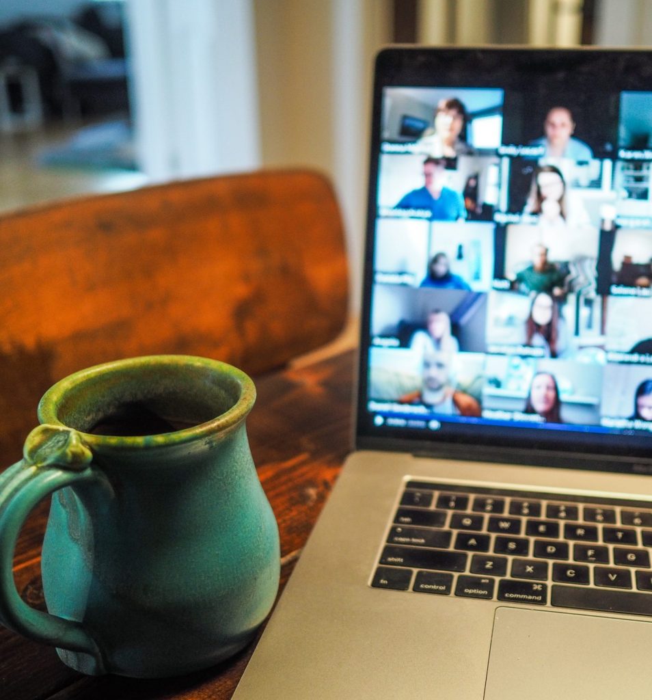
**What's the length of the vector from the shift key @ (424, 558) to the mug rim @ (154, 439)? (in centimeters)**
16.2

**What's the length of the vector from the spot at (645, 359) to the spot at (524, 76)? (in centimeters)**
15.9

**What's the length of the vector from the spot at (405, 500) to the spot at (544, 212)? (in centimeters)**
16.5

